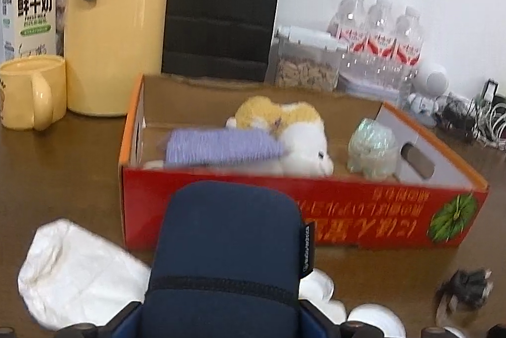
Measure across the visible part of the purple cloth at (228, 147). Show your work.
Real size ≈ 10.0 cm
Edges: (166, 147), (283, 147)
Size in the image = 283 - 166 = 117 px
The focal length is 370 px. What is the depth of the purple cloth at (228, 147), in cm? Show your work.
Distance from the camera = focal length * real size / size in the image = 370 * 10.0 / 117 = 31.6 cm
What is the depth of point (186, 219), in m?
0.156
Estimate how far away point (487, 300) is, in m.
0.263
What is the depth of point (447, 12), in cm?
59.2
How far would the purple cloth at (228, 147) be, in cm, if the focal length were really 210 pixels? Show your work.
Distance from the camera = focal length * real size / size in the image = 210 * 10.0 / 117 = 17.9 cm
